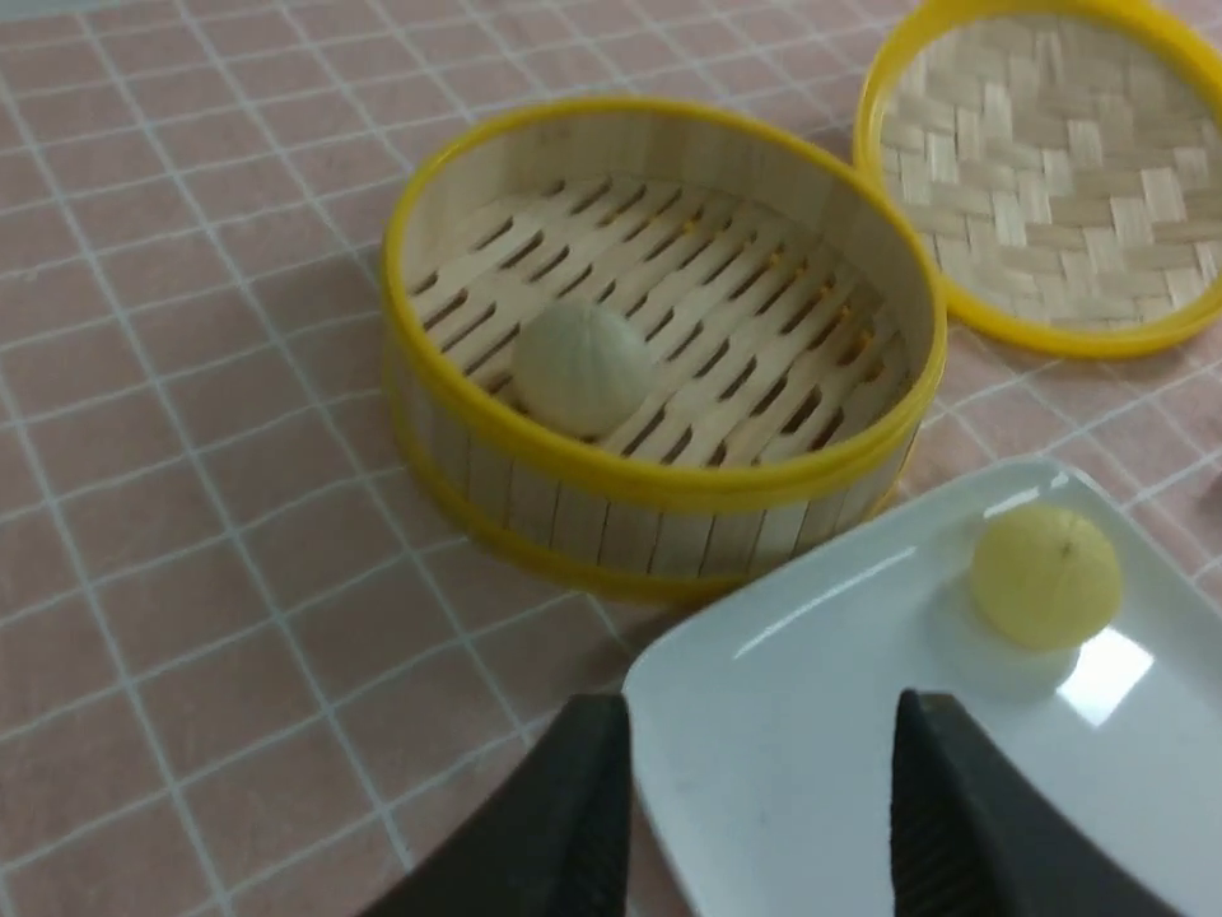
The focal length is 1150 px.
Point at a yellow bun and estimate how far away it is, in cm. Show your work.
Location: (1046, 575)
Opposite edges: (982, 535), (1110, 620)
Span in pixels = √((1110 - 982)² + (620 - 535)²) = 154 px
True span ≈ 5.3 cm
Depth = focal length × true span / span in pixels = 1150 × 5.3 / 154 = 39.6 cm
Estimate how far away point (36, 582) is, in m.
0.380
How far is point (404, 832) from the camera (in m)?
0.348
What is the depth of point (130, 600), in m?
0.382
